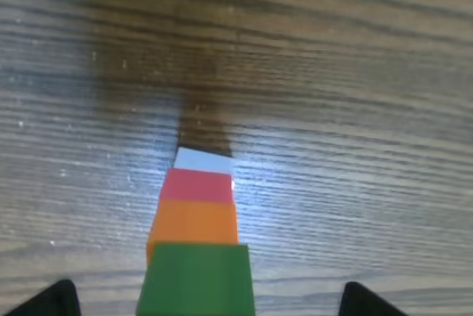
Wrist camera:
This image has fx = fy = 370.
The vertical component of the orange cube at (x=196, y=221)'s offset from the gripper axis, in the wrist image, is 0.3 inches up.
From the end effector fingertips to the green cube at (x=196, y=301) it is 0.4 inches.
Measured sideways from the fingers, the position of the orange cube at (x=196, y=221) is 0.2 inches to the left.
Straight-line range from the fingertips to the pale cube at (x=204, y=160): 3.2 inches.
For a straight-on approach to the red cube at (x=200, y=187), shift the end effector 0.2 inches to the left and 0.3 inches up.
